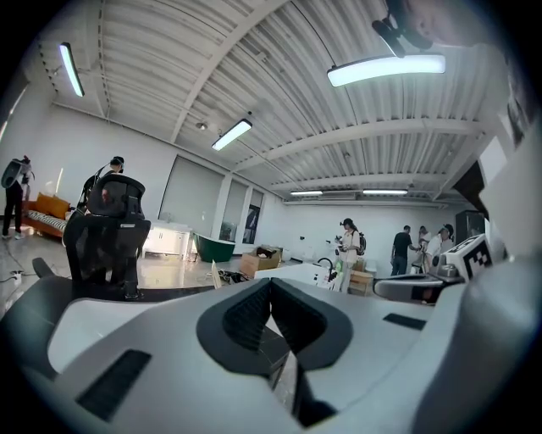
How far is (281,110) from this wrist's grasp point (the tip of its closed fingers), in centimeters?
230.7

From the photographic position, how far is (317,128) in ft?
6.18

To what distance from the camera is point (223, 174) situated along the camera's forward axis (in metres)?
3.79

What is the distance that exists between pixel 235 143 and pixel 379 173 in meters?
3.67

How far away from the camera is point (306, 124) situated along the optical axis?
184.3 centimetres

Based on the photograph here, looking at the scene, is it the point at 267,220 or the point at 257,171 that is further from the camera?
the point at 267,220

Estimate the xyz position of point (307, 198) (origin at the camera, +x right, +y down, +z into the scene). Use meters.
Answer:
(1.454, -0.698, 4.929)

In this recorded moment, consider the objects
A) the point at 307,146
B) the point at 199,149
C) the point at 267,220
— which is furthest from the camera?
the point at 267,220

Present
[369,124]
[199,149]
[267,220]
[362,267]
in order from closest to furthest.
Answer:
[369,124], [199,149], [362,267], [267,220]

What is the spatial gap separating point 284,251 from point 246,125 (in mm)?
4474

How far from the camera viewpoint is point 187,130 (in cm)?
224.6

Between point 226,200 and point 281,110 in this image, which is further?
point 226,200

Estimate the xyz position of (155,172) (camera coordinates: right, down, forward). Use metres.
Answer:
(-2.781, -1.056, 2.361)

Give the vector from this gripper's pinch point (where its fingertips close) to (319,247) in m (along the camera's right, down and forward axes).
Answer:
(1.837, 1.151, 4.502)

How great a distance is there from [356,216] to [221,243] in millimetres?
4452

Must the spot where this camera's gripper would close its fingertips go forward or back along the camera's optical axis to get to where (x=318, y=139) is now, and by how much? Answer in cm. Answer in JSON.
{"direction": "forward", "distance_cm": 189.9}

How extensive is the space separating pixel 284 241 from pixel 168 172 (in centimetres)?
481.5

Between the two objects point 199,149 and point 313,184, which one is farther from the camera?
point 313,184

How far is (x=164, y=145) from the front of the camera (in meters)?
2.42

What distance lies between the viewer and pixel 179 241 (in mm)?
2482

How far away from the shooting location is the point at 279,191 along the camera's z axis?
17.650ft

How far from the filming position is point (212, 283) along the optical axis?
1939 mm

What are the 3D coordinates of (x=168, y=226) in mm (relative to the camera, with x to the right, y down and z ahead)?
(-2216, 224, 2313)

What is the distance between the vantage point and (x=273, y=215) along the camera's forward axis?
230.31 inches

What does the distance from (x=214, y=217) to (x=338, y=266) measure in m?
3.45

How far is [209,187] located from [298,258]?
4.18 metres

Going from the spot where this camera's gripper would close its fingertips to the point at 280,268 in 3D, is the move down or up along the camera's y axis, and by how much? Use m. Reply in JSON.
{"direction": "down", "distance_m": 0.728}
